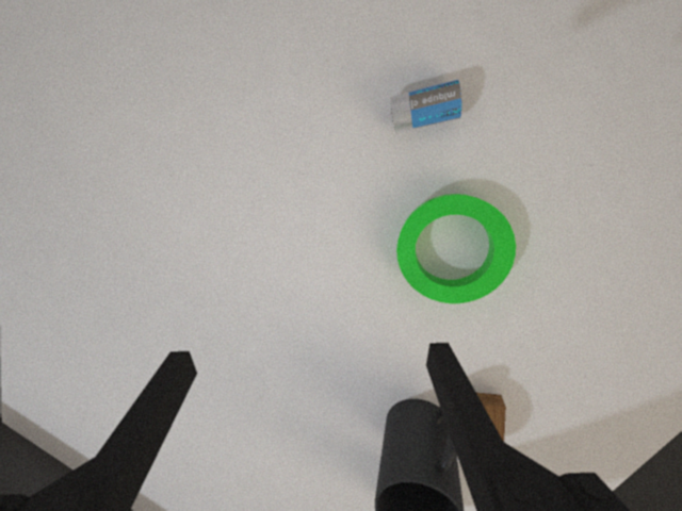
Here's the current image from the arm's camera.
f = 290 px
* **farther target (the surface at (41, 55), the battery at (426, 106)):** surface at (41, 55)
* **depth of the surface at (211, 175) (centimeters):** 37.4
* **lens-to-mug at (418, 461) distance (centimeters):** 29.7
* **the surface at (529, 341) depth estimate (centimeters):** 32.7
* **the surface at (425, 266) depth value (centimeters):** 33.5
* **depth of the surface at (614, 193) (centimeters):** 27.3
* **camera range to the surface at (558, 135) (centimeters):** 27.3
